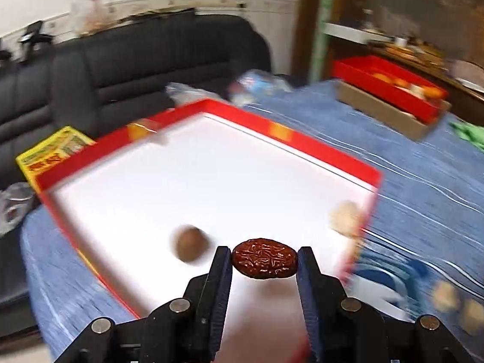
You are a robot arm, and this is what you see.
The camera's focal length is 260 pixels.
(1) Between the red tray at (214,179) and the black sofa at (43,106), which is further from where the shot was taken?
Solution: Probably the black sofa.
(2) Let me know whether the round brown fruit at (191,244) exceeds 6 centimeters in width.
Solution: No
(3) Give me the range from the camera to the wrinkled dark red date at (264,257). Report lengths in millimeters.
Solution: The depth is 118 millimeters.
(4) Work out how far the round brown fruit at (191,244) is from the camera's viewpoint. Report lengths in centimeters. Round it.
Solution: Depth: 18 centimeters.
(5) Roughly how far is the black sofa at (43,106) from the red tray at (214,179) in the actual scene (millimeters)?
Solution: Somewhere around 940 millimeters.
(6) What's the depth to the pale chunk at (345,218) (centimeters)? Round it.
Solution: That's 22 centimeters.
